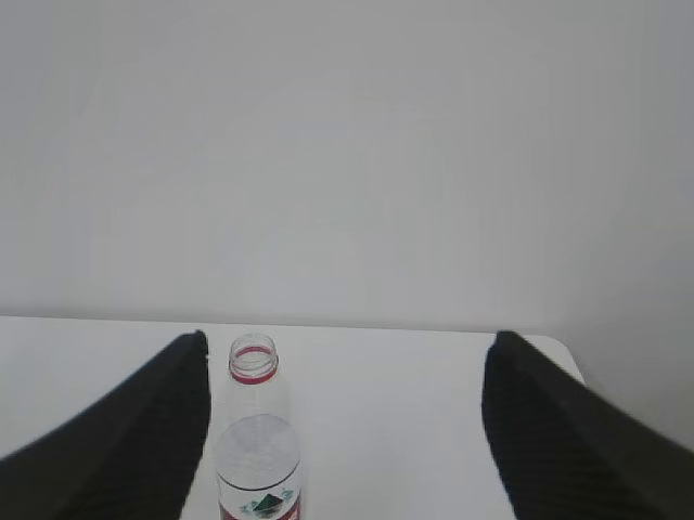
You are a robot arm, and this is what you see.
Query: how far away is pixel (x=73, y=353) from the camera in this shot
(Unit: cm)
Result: 64.1 cm
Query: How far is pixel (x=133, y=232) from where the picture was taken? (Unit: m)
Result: 0.645 m
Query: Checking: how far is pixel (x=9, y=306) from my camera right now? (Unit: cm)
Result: 71.3 cm
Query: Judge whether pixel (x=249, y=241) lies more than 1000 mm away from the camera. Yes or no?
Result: No
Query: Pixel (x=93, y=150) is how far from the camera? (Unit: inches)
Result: 22.9 in
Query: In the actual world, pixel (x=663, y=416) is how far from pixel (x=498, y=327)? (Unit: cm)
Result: 32.8 cm
